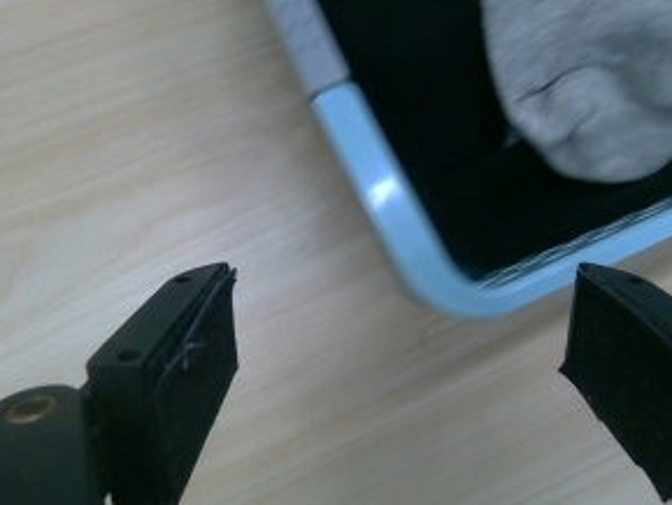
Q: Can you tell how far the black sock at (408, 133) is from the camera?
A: 19.8 centimeters from the camera.
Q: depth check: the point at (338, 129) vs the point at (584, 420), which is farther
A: The point at (584, 420) is the more distant one.
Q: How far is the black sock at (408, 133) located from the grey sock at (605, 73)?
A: My estimate is 8.1 centimeters.
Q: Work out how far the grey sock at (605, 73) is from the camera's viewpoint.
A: The depth is 19.5 centimeters.
